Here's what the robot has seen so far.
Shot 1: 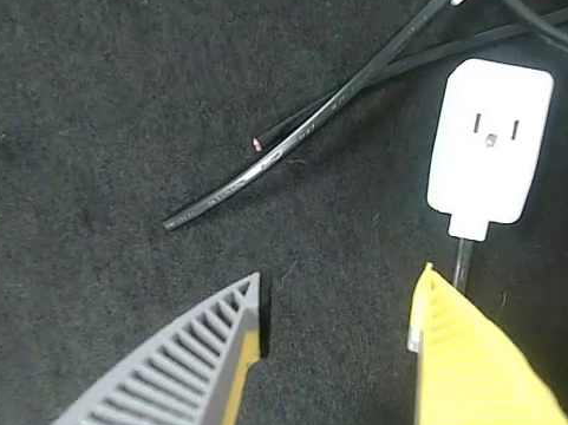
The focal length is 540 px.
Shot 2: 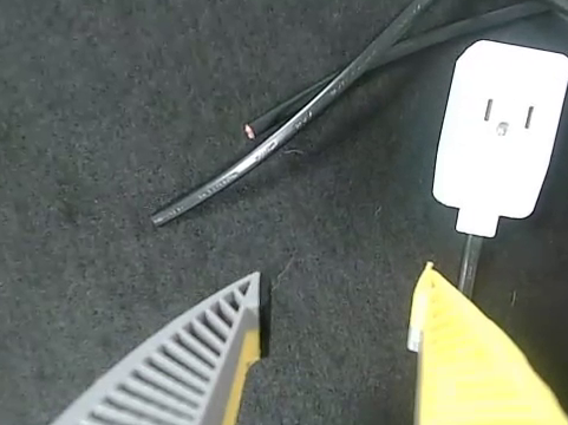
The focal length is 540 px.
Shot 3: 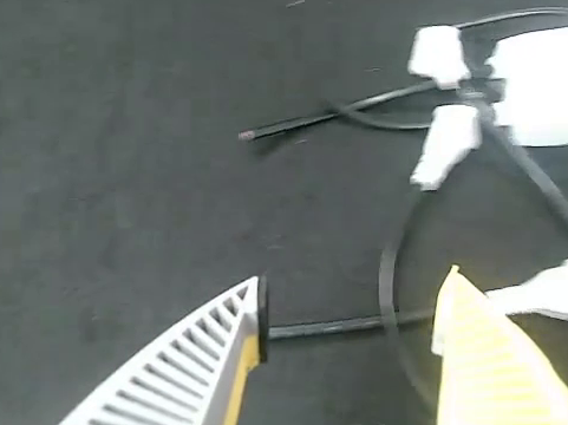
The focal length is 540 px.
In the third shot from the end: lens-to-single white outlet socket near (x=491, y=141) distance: 170 millimeters
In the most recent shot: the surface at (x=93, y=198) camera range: 245 millimeters
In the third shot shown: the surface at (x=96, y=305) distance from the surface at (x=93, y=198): 51 millimeters
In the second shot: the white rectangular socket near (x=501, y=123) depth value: 157 millimeters
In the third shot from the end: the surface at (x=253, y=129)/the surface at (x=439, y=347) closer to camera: the surface at (x=439, y=347)
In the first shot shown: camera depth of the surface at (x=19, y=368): 207 millimeters
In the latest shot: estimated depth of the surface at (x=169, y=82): 280 millimeters
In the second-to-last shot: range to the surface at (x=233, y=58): 180 millimeters
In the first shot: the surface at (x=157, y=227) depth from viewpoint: 199 millimeters
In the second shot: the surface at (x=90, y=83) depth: 185 millimeters
